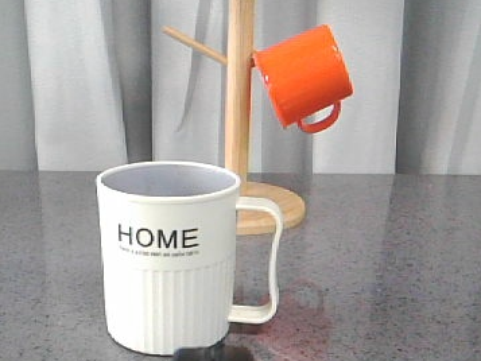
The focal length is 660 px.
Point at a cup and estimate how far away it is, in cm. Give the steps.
Pixel: (305, 76)
Opposite edges: (269, 99), (345, 67)
Size in the image = √((345 - 269)² + (99 - 67)²) = 82 px
Real size ≈ 6.8 cm
Distance = focal length · real size / size in the image = 660 · 6.8 / 82 = 54.7 cm
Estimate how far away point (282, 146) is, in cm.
75.9
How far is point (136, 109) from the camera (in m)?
0.765
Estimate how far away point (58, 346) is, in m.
0.389
